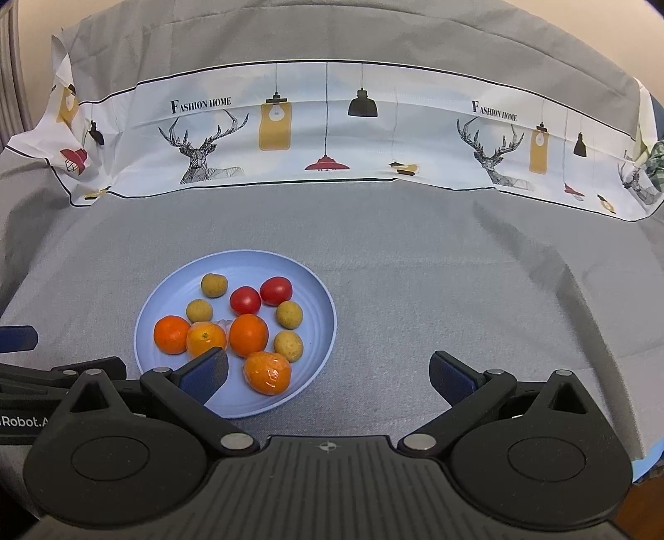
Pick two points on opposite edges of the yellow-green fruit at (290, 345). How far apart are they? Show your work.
Actual size ≈ 2.8 cm
Edge pixels: (276, 336), (302, 353)
Apparent size = √((302 - 276)² + (353 - 336)²) = 31 px
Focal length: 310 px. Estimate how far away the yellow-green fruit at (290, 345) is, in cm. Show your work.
Depth = focal length · actual size / apparent size = 310 · 2.8 / 31 = 28.0 cm
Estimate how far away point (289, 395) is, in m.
0.23
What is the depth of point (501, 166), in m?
0.61
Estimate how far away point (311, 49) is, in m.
0.48
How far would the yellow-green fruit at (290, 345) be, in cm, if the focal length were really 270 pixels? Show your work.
Depth = focal length · actual size / apparent size = 270 · 2.8 / 31 = 24.4 cm
